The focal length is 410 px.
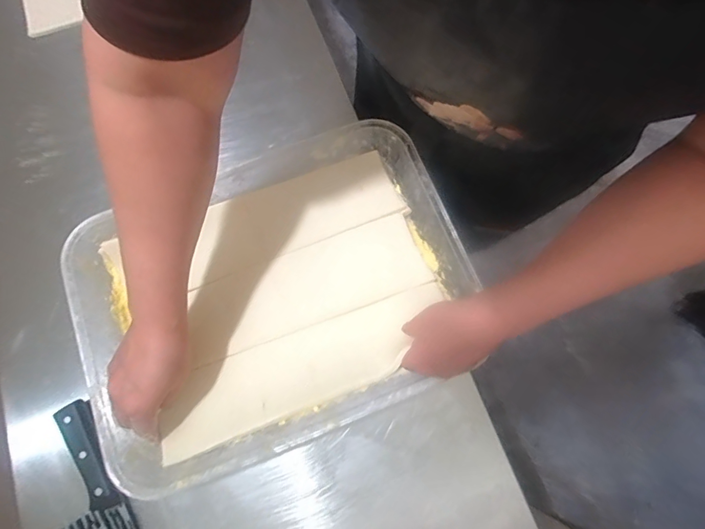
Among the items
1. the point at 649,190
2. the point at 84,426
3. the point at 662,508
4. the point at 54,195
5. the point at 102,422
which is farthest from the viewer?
the point at 662,508

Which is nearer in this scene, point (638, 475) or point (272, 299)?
point (272, 299)

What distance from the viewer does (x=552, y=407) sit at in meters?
1.09

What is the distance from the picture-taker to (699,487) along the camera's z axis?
3.362 feet

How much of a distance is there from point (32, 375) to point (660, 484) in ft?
4.39

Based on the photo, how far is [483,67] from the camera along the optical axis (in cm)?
20.5

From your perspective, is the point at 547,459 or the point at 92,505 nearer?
the point at 92,505

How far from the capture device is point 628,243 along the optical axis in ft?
0.89

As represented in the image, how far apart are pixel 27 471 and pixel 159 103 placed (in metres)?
0.42

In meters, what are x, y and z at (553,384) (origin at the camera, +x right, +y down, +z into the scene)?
(0.539, 0.322, 1.097)

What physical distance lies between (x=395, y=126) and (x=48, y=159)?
44.4cm

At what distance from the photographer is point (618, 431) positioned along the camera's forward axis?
3.502 ft

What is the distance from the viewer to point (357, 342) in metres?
0.43

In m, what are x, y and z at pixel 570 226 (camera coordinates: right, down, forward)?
(0.166, -0.029, 0.311)

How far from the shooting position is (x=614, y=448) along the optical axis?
105.3 centimetres

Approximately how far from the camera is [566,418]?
1078 millimetres

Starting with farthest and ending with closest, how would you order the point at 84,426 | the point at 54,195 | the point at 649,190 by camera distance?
the point at 54,195, the point at 84,426, the point at 649,190

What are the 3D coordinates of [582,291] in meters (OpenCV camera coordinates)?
(0.162, 0.019, 0.289)

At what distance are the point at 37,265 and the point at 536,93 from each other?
1.813 ft

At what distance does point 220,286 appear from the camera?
0.46 m

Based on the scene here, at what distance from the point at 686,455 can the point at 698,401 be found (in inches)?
5.67

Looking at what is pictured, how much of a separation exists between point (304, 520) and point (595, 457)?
947 millimetres

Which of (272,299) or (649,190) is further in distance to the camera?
(272,299)
